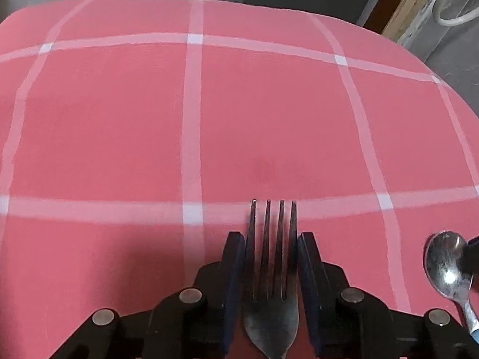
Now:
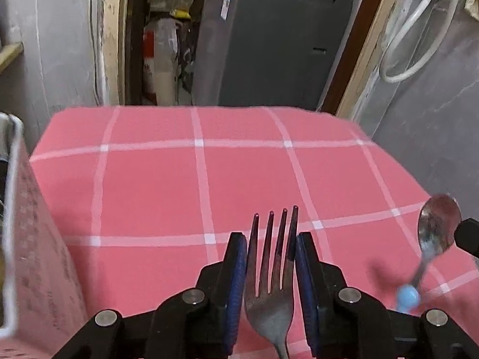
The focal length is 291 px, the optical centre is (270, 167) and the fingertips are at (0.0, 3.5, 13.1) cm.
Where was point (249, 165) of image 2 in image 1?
[277, 82]
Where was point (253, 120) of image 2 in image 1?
[288, 23]
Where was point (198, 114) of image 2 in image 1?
[203, 8]
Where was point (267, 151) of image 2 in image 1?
[308, 65]
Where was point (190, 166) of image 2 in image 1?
[175, 69]
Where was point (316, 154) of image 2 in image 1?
[380, 81]
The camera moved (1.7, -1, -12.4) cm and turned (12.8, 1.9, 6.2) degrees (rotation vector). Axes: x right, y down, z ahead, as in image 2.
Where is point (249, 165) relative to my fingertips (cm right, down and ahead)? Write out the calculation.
In image 1: (277, 82)
Lens distortion: too large to triangulate
Estimated depth: about 29.7 cm
Right of the camera = (x - centre x) * depth / focal length = (249 - 270) * 29.7 / 291 = -2.1 cm
Down from the camera = (y - centre y) * depth / focal length = (165 - 167) * 29.7 / 291 = -0.2 cm
From the fingertips = (right, down, depth) - fingertips = (-2.1, -0.2, 29.7) - (0.0, 3.5, 13.1) = (-2.1, -3.7, 16.6) cm
Between the fingers? no
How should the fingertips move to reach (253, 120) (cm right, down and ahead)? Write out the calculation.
In image 1: (288, 23)
Lens distortion: too large to triangulate
Estimated depth: about 35.1 cm
Right of the camera = (x - centre x) * depth / focal length = (253 - 270) * 35.1 / 291 = -2.1 cm
Down from the camera = (y - centre y) * depth / focal length = (120 - 167) * 35.1 / 291 = -5.7 cm
From the fingertips = (right, down, depth) - fingertips = (-2.1, -5.7, 35.1) - (0.0, 3.5, 13.1) = (-2.1, -9.2, 22.0) cm
Between the fingers? no
